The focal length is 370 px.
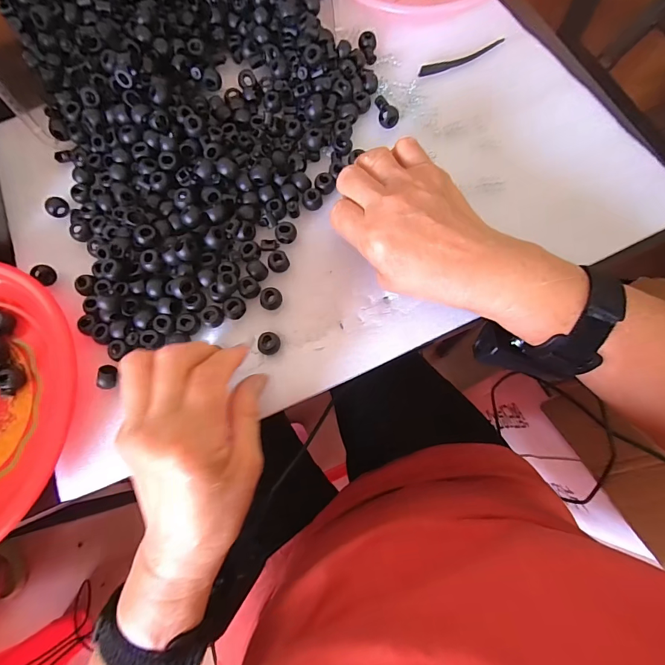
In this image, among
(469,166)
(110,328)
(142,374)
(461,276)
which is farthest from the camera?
(469,166)

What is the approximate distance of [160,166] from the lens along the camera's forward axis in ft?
1.05

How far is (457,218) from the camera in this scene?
24.4 cm

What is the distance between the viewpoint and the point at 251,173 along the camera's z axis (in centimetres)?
31.2

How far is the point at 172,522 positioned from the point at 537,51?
0.48m

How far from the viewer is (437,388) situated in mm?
523

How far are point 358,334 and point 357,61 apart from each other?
0.854ft

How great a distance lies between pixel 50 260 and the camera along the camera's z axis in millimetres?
323

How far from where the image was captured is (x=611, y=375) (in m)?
0.24

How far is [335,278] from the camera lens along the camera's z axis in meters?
0.31

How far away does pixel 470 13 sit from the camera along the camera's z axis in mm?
360

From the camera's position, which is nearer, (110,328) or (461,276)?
(461,276)

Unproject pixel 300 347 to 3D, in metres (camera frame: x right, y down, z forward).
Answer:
(-0.025, 0.012, 0.297)

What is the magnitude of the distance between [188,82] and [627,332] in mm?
407

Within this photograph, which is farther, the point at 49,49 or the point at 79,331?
the point at 49,49

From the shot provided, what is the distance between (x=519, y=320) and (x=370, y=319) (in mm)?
105

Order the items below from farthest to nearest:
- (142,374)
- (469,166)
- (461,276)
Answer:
(469,166), (461,276), (142,374)

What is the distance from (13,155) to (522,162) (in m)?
0.47

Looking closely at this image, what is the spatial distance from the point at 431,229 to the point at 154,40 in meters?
0.31

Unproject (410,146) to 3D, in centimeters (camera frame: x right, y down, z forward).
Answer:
(5.5, -13.1, 26.4)

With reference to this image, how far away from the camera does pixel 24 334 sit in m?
0.31

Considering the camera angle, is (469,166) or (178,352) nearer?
(178,352)

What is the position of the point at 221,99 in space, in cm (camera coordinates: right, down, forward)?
(-10.2, -21.3, 34.2)
